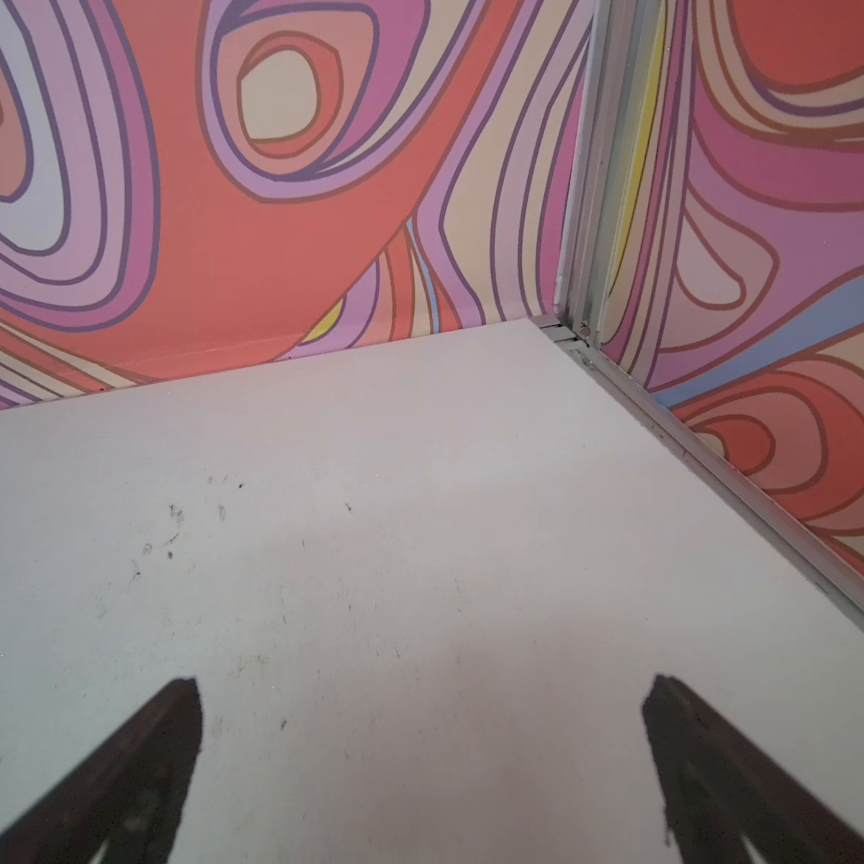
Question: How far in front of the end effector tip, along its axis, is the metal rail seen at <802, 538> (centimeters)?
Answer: 16.9

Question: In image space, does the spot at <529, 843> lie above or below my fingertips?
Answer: below

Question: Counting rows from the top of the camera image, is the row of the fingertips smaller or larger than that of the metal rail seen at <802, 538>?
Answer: larger

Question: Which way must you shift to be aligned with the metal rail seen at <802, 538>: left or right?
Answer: right

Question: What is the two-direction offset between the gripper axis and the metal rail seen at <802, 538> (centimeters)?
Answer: right by 23.7; down by 9.8

